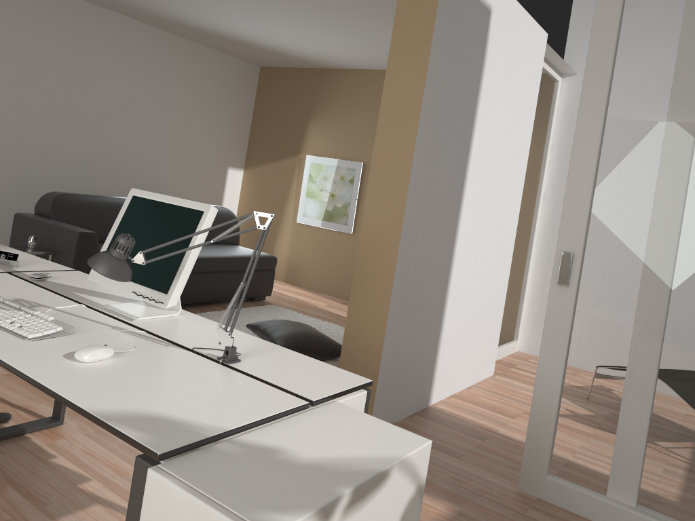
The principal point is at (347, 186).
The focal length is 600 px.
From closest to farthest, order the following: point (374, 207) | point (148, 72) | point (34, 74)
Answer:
point (374, 207) → point (34, 74) → point (148, 72)

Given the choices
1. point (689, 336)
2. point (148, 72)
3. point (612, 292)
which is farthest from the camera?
point (148, 72)

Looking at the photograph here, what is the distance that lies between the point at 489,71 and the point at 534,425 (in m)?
2.10

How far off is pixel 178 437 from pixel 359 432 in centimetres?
45

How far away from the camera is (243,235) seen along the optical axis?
25.1 ft

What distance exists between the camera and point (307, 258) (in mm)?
7063

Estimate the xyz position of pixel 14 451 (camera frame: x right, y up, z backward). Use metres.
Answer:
(-1.34, -1.07, -2.41)

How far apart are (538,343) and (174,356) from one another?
4.48m

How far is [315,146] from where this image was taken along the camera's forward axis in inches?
281

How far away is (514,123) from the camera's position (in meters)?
4.29

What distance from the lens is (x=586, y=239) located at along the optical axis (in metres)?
2.73

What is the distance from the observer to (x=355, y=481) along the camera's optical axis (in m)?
1.22

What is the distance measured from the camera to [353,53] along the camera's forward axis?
20.1ft

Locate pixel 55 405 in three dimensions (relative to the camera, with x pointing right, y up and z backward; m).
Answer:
(-1.32, -0.99, -2.70)

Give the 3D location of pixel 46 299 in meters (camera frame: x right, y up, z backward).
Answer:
(-1.08, -0.41, -2.15)

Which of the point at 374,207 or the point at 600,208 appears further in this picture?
the point at 374,207

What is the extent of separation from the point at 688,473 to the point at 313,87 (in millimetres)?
5647

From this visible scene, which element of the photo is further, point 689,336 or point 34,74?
point 34,74

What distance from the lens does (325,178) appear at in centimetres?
697

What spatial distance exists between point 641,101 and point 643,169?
30cm

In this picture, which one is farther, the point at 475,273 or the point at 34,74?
the point at 34,74

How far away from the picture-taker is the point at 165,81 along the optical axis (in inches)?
259

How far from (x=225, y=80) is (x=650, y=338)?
5838mm
